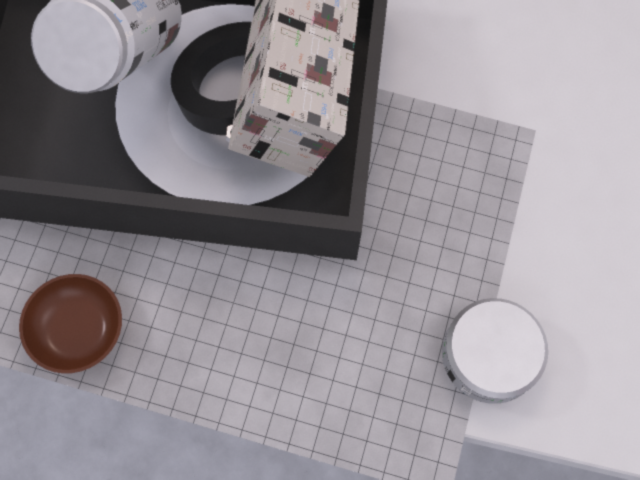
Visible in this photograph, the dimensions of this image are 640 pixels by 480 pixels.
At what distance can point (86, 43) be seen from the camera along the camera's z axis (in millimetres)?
692

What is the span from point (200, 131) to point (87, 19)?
18.2 cm

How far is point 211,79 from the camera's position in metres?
0.859

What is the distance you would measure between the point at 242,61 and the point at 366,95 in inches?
5.92

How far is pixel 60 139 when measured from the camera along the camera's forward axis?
0.841m

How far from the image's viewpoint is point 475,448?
1534mm

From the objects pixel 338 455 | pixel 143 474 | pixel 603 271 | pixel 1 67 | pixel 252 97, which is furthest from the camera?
pixel 143 474

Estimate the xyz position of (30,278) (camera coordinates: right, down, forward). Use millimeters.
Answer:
(-255, 34, 799)

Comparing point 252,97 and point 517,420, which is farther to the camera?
point 517,420

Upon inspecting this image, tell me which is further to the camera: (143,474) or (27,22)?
(143,474)

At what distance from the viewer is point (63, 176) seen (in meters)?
0.828

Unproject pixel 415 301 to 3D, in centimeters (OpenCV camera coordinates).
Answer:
(8.4, 5.4, 79.8)

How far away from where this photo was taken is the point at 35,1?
889 mm

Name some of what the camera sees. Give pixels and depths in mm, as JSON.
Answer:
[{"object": "can", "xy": [494, 350], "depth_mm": 749}]

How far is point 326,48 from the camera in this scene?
73.3 cm

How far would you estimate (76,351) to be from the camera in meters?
0.774

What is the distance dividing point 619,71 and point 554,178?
0.135m

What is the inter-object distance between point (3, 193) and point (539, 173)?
1.561ft
